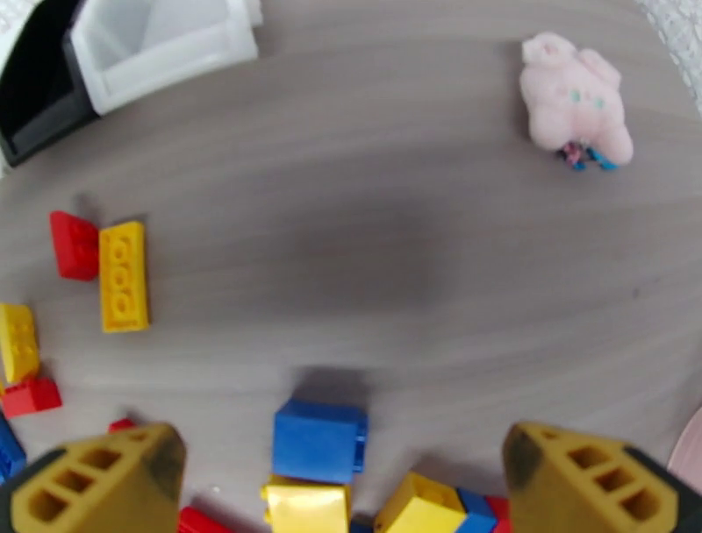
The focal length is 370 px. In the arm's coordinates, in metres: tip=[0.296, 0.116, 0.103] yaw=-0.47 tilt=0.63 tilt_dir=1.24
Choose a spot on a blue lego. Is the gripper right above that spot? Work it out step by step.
Blue lego: at (318, 437)
Going straight down, the gripper lands at: (369, 391)
Gap right in the picture ≈ -0.022 m
Gap up in the picture ≈ -0.017 m
Picture right, in the arm's axes = (cos(yaw), sin(yaw)) = (cos(-0.47), sin(-0.47)) = (0.892, -0.453)
Picture up, in the arm's axes = (-sin(yaw), cos(yaw)) = (0.453, 0.892)
Move = gap right × picture right + gap up × picture up = -0.022 × (0.892, -0.453) + (-0.017) × (0.453, 0.892) = (-0.027, -0.005) m
Target = tip + move = (0.296, 0.116) + (-0.027, -0.005) = (0.269, 0.111) m
Length of the move = √((-0.027)² + (-0.005)²) = 0.027 m
Lined up (within 0.02 m)? 0.027 ≥ 0.02, so no
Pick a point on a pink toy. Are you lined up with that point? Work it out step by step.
Pink toy: at (571, 95)
Going straight down, the gripper lands at: (369, 391)
Gap right in the picture ≈ 0.117 m
Gap up in the picture ≈ 0.151 m
Picture right, in the arm's axes = (cos(yaw), sin(yaw)) = (cos(-0.47), sin(-0.47)) = (0.892, -0.453)
Picture up, in the arm's axes = (-sin(yaw), cos(yaw)) = (0.453, 0.892)
Move = gap right × picture right + gap up × picture up = 0.117 × (0.892, -0.453) + 0.151 × (0.453, 0.892) = (0.173, 0.082) m
Target = tip + move = (0.296, 0.116) + (0.173, 0.082) = (0.469, 0.198) m
Length of the move = √(0.173² + 0.082²) = 0.191 m
Lined up (within 0.02 m)? 0.191 ≥ 0.02, so no
